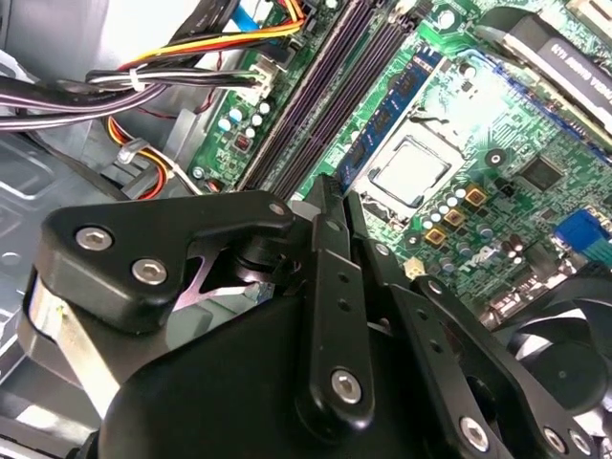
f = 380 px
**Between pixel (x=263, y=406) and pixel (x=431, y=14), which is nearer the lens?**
pixel (x=263, y=406)

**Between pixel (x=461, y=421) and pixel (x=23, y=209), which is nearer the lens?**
pixel (x=461, y=421)

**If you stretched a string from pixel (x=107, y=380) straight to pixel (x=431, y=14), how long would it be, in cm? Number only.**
20.9

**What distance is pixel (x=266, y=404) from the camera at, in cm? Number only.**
6.5

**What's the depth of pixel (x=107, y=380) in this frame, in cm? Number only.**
6.7

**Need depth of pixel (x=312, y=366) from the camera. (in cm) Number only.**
6.7

